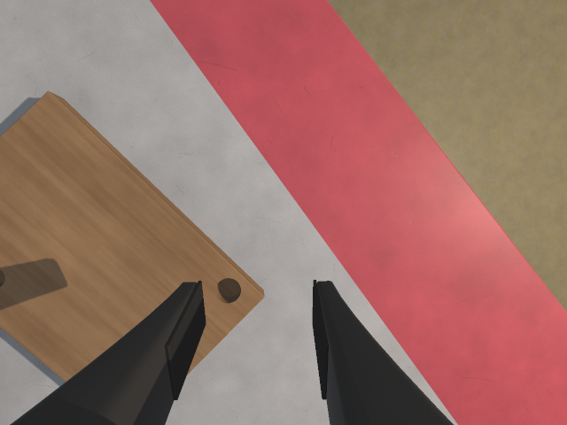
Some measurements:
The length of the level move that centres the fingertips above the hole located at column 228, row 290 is 33 millimeters.
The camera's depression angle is 84 deg.
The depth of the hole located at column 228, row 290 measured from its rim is 13 millimeters.
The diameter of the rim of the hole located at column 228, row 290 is 17 millimeters.
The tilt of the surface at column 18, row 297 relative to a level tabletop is 0 deg.
